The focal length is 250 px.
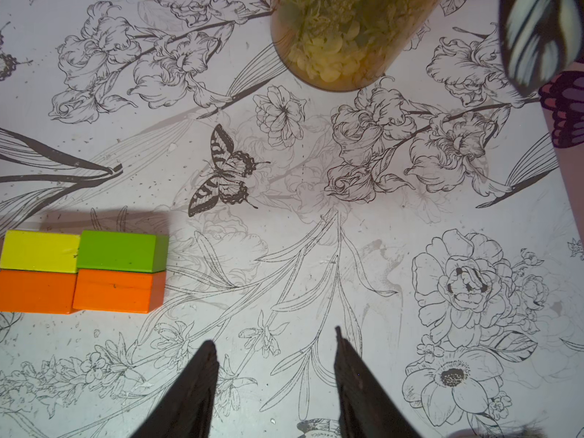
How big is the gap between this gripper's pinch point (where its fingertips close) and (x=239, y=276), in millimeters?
145

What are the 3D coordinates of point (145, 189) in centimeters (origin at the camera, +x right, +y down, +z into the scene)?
(-14.4, -2.7, 23.1)

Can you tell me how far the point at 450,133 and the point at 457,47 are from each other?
3.94 inches

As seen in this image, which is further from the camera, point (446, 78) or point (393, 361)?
point (446, 78)

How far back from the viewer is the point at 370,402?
6.7 centimetres

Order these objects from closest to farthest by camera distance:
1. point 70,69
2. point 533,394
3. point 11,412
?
1. point 11,412
2. point 70,69
3. point 533,394

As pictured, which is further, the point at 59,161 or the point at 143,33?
the point at 143,33

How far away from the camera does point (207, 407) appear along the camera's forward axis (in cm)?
8.3

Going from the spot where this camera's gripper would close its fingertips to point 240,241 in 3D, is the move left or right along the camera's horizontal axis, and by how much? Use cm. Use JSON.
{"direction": "left", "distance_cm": 4.5}

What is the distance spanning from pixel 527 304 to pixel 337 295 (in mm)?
195

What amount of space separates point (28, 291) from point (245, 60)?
0.911ft

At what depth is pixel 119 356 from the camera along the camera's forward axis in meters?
0.21

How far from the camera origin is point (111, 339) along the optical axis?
213 millimetres

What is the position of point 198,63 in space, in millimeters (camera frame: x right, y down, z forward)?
(-101, -155, 253)

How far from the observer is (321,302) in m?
0.24

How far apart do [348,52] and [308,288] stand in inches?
8.09

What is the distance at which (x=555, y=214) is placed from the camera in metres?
0.28

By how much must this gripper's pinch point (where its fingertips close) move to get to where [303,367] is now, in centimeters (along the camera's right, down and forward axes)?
(1.5, 7.9, 13.6)

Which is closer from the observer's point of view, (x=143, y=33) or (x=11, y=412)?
(x=11, y=412)

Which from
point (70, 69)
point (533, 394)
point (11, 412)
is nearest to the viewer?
point (11, 412)

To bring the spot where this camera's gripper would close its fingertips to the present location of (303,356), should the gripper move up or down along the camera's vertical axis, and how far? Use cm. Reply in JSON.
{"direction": "down", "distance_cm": 7.1}

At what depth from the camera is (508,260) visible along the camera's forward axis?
26.9cm

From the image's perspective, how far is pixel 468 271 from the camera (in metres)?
0.26

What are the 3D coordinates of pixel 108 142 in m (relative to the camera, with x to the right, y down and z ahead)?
(-0.184, -0.071, 0.232)

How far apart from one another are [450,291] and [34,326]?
0.39 meters

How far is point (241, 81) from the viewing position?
25.7 centimetres

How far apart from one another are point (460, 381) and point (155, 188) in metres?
0.34
